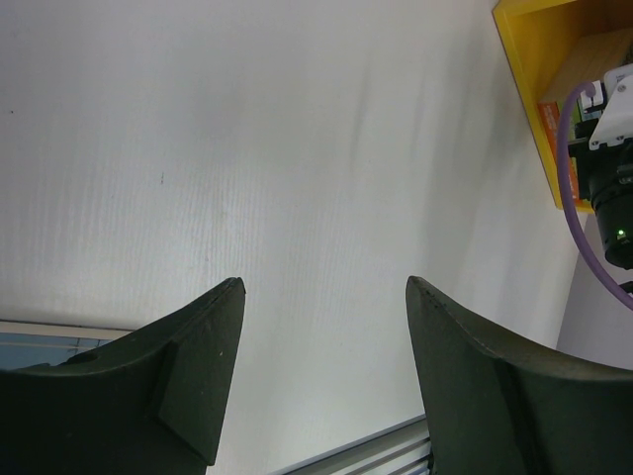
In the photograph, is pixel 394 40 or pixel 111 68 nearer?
pixel 111 68

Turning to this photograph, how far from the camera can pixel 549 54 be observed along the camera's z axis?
1.594 ft

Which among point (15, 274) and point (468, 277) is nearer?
point (15, 274)

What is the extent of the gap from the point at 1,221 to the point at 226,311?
0.178 metres

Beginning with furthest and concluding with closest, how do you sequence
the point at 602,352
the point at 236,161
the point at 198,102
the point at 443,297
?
the point at 602,352
the point at 236,161
the point at 198,102
the point at 443,297

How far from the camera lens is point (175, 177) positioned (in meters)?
0.266

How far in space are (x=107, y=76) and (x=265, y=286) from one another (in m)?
0.187

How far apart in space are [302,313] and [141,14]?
0.843ft

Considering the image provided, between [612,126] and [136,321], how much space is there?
439mm

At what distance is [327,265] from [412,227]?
117 millimetres

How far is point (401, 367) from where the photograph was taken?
1.514ft

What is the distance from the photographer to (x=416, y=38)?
369mm

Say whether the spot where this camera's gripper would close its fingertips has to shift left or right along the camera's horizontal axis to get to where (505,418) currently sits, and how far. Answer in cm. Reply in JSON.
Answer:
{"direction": "right", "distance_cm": 3.0}

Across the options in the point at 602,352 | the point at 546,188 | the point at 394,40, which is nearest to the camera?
the point at 394,40

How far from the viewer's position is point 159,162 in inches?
10.15

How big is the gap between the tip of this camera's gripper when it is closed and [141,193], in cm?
16.8

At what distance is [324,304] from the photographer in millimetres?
370

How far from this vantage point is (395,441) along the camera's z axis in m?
0.485

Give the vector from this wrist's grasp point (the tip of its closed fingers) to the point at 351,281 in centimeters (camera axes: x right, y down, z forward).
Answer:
(2.9, 2.4, 23.5)

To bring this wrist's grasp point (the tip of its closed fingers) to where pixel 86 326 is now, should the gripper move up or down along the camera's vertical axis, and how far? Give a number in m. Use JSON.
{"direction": "down", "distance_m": 0.039}

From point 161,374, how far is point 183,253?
214 millimetres

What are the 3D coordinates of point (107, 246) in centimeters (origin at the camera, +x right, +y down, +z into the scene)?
(-13.9, 0.6, 24.9)

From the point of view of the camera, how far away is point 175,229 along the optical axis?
273 mm

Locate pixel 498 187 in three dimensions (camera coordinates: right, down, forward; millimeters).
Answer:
(234, -67, 507)

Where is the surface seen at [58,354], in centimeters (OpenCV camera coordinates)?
(-15.9, 7.1, 23.1)

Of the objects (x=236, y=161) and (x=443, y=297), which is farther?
(x=236, y=161)

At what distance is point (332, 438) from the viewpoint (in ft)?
1.370
